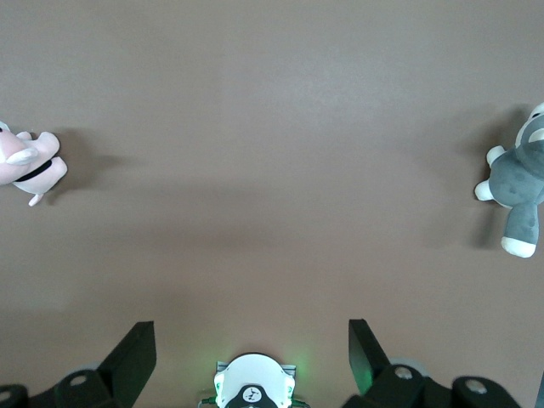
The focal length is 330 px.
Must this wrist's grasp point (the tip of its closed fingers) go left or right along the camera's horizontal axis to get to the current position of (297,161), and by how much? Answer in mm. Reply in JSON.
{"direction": "right", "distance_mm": 58}

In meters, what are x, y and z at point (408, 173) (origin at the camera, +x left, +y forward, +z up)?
(-0.270, 0.659, 0.063)

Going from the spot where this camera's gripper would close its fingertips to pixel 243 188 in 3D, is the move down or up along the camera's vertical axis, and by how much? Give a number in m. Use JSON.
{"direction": "up", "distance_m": 0.094}

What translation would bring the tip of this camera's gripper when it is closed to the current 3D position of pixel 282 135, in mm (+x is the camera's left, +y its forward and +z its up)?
(-28, 481, 196)

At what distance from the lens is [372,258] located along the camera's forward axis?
2.298 ft

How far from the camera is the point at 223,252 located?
2.299 feet

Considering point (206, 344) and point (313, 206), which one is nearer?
point (313, 206)

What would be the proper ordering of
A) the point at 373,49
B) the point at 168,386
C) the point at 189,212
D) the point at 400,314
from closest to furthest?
the point at 373,49
the point at 189,212
the point at 400,314
the point at 168,386

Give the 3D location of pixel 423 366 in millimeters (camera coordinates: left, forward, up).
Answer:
(-348, 759, -376)

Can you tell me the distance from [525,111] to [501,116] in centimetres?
4.7

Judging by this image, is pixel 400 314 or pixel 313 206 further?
pixel 400 314

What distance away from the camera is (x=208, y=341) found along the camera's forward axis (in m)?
0.749

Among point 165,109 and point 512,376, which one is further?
point 512,376

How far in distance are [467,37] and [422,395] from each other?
699 millimetres

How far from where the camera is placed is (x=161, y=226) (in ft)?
2.260

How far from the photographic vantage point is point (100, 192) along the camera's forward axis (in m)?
0.673

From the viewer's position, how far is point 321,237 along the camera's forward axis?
0.691 metres

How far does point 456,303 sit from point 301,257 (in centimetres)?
36.1

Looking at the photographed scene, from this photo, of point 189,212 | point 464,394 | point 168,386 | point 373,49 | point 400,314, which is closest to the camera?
point 464,394

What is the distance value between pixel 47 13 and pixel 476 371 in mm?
1167

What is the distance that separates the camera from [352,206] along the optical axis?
67.5 cm

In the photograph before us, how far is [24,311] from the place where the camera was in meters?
0.733

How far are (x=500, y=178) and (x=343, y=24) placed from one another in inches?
15.99

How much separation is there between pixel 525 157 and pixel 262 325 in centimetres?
60.0

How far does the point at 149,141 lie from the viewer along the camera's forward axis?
650 millimetres

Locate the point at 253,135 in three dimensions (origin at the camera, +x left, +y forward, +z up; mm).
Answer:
(40, 646, 137)

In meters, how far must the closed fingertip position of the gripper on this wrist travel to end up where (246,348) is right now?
0.650
